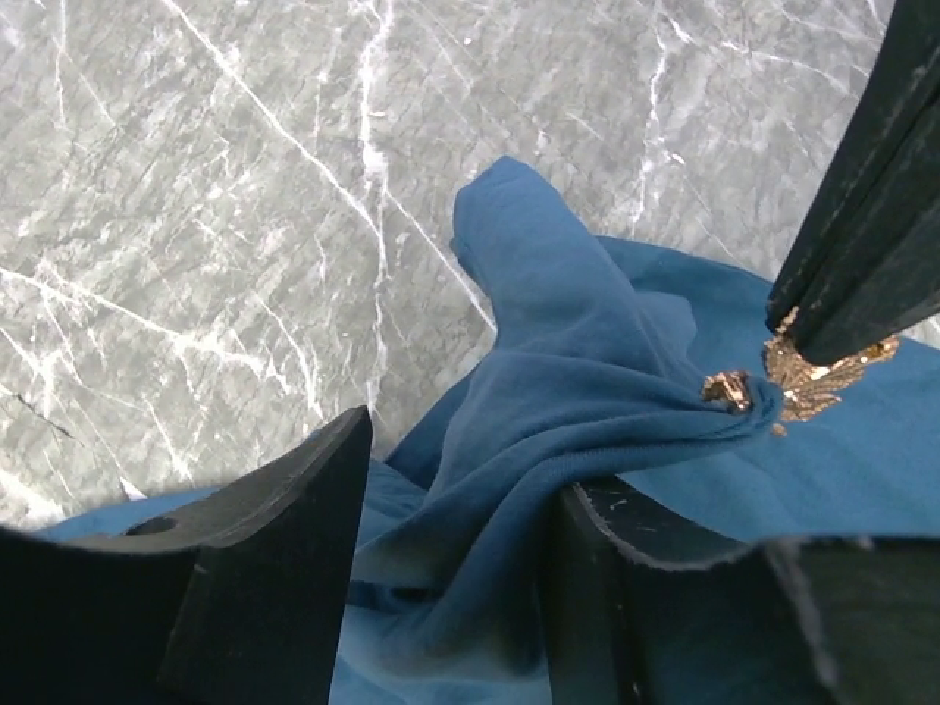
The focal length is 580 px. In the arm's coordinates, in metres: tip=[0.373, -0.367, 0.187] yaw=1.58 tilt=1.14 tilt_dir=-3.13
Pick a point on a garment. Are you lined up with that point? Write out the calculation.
Garment: at (585, 389)
Spot straight below the gripper: (457, 468)
Error right in the image ≈ 0.031 m
Error up in the image ≈ 0.004 m
Image right, in the arm's axes = (cos(yaw), sin(yaw)) = (cos(1.58), sin(1.58)) = (-0.009, 1.000)
Image up, in the arm's axes = (-sin(yaw), cos(yaw)) = (-1.000, -0.009)
Move = error right · image right + error up · image up = 0.031 · (-0.009, 1.000) + 0.004 · (-1.000, -0.009) = (-0.004, 0.031) m
Target = tip + move = (0.373, -0.367) + (-0.004, 0.031) = (0.369, -0.336) m
Distance to move = √((-0.004)² + 0.031²) = 0.031 m
Lined up (within 0.02 m)? 0.031 ≥ 0.02, so no
